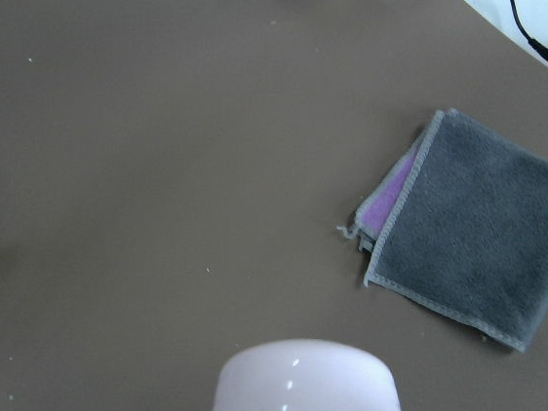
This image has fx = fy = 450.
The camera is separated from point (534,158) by thirty-one centimetres.
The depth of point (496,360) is twenty-nine centimetres.
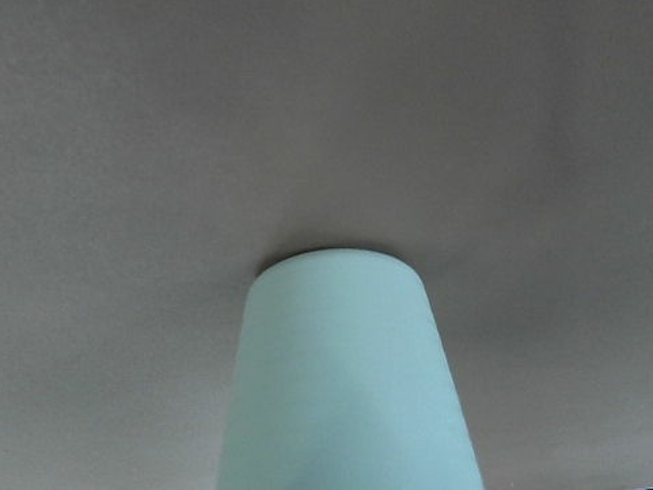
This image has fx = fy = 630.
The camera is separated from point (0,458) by thirty-seven centimetres.
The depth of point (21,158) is fifteen centimetres.
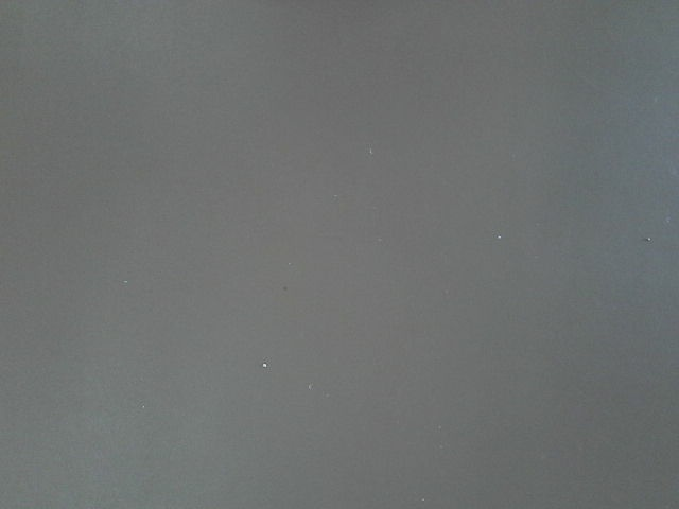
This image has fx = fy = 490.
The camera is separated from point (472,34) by thirty-six centimetres.
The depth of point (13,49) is thirty-eight centimetres.
